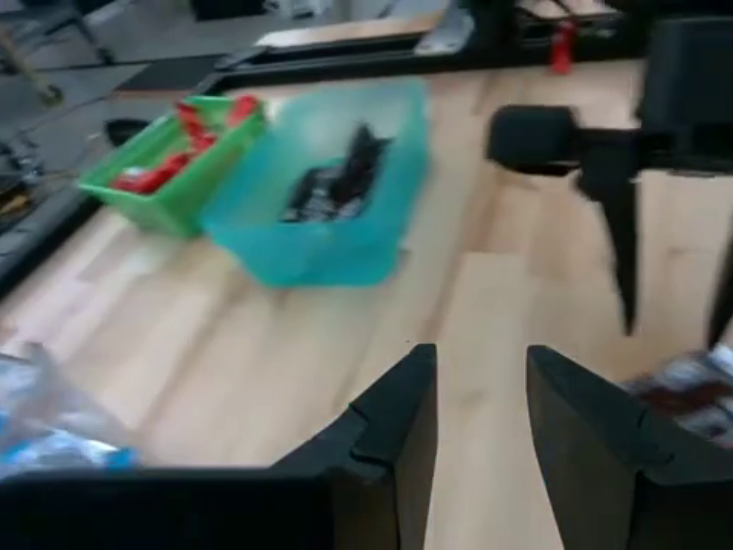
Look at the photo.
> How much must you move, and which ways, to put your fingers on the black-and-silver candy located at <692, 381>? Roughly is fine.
Right by 12 centimeters, down by 8 centimeters and forward by 12 centimeters
